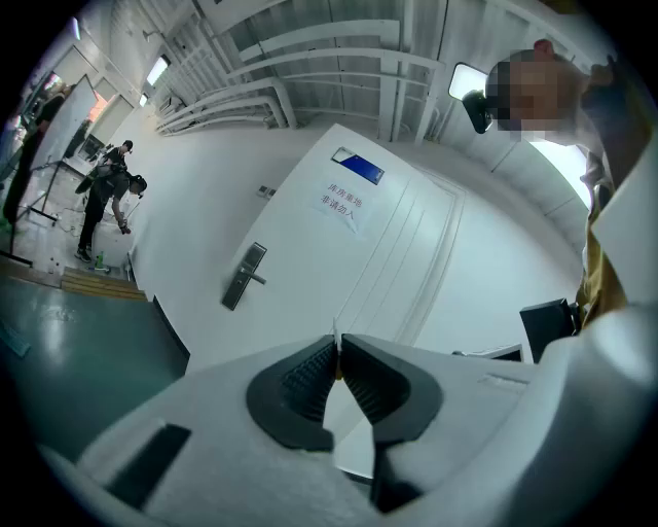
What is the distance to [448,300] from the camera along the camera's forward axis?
27.83 inches

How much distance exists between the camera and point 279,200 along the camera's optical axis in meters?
0.713

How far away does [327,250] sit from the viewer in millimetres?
720

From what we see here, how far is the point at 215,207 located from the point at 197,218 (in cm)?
22.0

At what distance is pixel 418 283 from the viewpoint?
2.488ft

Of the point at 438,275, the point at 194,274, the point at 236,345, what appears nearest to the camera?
the point at 236,345

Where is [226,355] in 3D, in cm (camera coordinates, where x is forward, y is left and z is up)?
(64.9, 53.5, -49.0)

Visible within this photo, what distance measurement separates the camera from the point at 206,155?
1.323 metres

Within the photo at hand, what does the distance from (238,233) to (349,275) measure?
0.859 m

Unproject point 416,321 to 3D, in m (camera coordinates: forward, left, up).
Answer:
(0.719, -0.457, -0.313)

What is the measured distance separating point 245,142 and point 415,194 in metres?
1.670

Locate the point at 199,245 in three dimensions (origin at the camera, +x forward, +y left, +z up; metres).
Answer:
(1.051, 1.060, 0.134)

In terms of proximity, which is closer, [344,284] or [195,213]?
[344,284]

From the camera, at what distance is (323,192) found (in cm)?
73.6

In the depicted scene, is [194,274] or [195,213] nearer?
[194,274]

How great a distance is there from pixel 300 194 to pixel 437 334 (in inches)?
39.86

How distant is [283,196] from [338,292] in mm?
543

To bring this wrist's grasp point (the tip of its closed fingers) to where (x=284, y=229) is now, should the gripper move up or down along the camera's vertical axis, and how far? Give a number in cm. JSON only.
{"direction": "up", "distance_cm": 20.8}

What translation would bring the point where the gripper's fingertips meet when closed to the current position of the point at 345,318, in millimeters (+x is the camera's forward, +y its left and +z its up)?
(596, -70, -215)

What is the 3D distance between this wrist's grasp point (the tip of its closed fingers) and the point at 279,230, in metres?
0.674

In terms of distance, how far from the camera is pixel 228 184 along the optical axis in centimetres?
113.7

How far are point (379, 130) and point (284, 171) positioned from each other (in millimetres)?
805

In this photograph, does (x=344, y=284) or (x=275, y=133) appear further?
(x=275, y=133)

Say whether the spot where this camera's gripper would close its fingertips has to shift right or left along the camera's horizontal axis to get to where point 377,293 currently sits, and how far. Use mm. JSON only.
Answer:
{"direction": "right", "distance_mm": 228}

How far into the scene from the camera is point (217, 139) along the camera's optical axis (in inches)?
53.89

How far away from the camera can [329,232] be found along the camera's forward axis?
72.7cm

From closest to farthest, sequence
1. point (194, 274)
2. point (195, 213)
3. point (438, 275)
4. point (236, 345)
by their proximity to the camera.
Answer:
1. point (236, 345)
2. point (438, 275)
3. point (194, 274)
4. point (195, 213)
